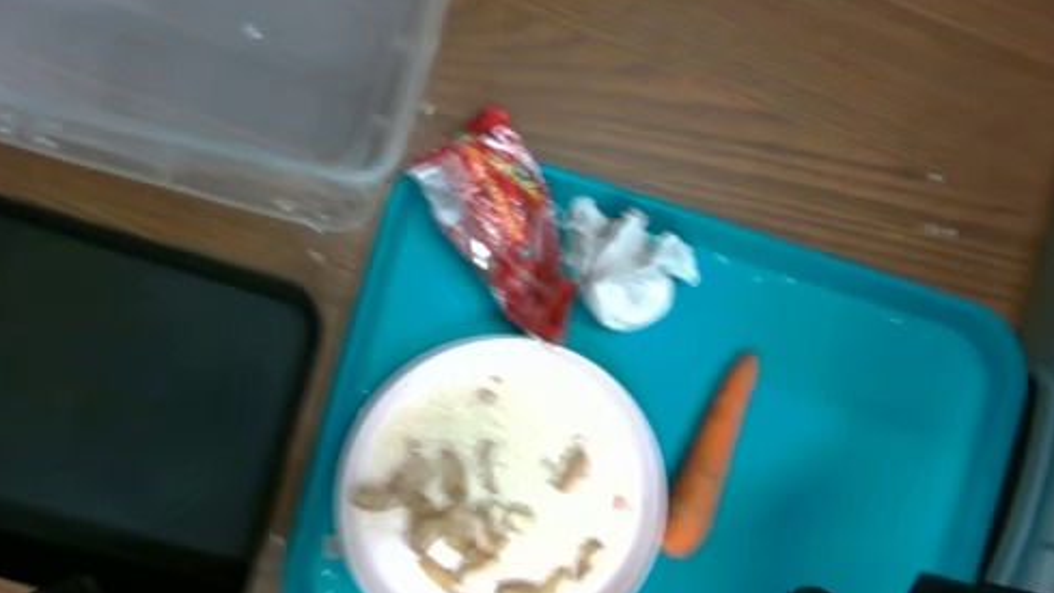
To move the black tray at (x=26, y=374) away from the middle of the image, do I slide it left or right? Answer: Left.
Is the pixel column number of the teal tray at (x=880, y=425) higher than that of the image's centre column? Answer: Yes.
